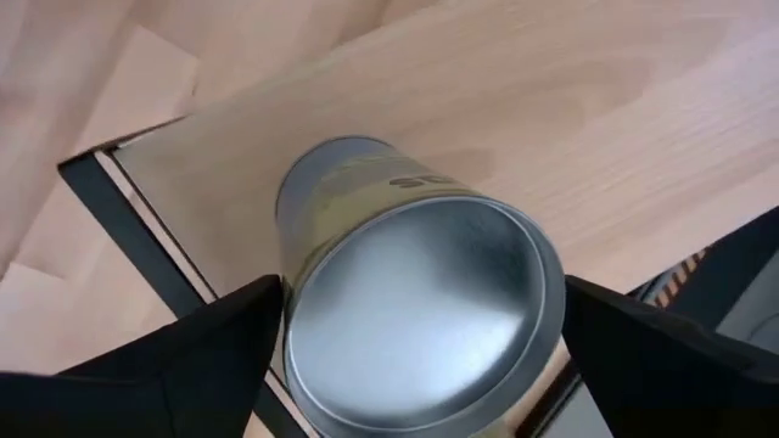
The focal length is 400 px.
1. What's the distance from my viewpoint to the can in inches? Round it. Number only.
4
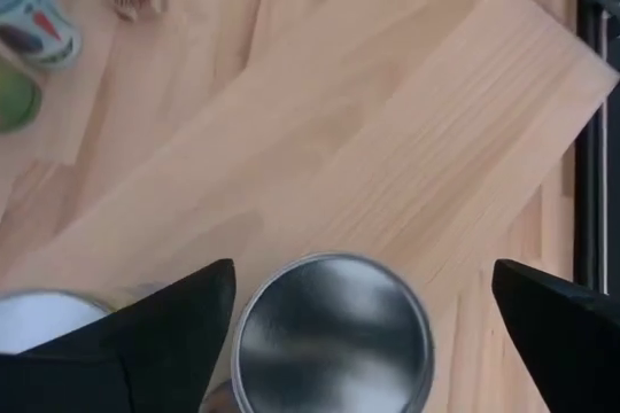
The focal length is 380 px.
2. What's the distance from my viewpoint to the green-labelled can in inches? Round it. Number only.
13
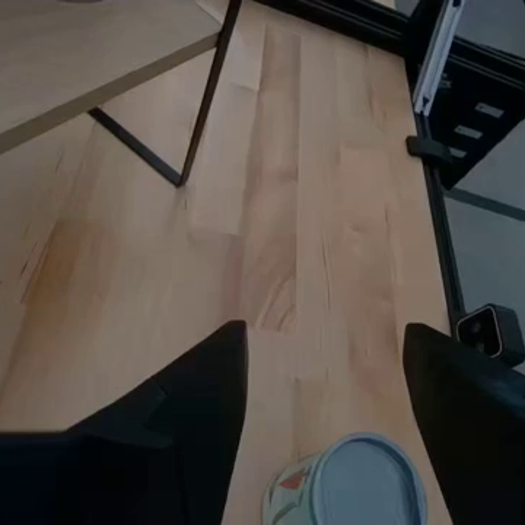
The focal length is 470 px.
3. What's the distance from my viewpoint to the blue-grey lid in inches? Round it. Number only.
10
